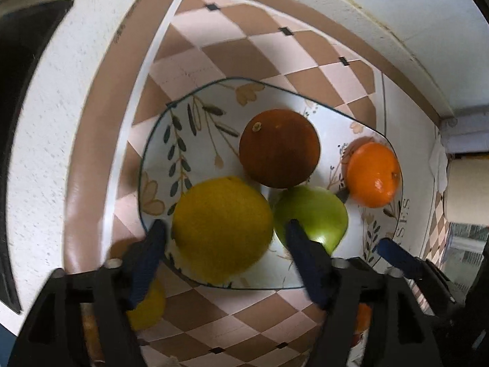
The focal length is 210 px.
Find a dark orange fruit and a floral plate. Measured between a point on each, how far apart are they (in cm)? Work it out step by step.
Dark orange fruit: pixel (279, 148), depth: about 11.8 cm
Floral plate: pixel (197, 146), depth: about 15.4 cm
Difference across the image: about 5.3 cm
Depth difference = 15.4 - 11.8 = 3.6 cm
Straight-line distance = sqrt(difference across the image^2 + depth difference^2) = sqrt(5.3^2 + 3.6^2) = 6.4 cm
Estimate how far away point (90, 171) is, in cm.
14.6
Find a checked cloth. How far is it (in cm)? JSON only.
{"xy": [256, 49], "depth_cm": 17.7}
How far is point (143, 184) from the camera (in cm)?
12.8
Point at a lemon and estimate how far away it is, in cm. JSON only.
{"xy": [147, 305], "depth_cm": 11.0}
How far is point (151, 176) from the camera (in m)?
0.13
